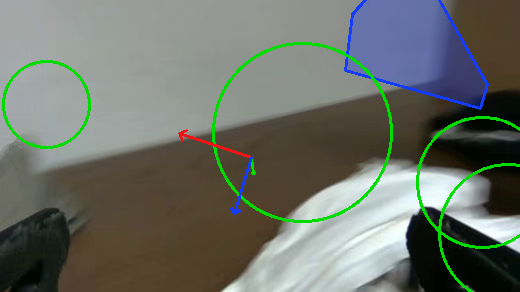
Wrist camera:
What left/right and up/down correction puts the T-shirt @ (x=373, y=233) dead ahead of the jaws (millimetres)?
117 mm right / 173 mm down
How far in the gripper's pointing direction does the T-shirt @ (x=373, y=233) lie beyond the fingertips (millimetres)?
approx. 163 mm
